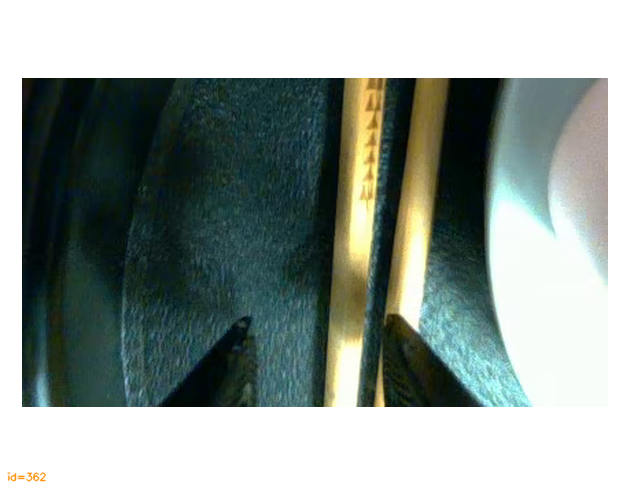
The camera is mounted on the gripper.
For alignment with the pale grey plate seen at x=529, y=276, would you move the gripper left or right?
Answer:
right
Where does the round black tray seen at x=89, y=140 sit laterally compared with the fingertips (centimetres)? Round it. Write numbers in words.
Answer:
four centimetres left
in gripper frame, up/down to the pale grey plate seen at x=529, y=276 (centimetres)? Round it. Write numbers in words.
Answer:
one centimetre up
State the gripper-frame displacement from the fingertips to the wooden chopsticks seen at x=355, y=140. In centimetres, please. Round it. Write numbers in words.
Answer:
one centimetre right, then four centimetres up, then two centimetres forward
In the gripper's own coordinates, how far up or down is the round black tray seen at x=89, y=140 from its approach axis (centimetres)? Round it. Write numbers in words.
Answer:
four centimetres up
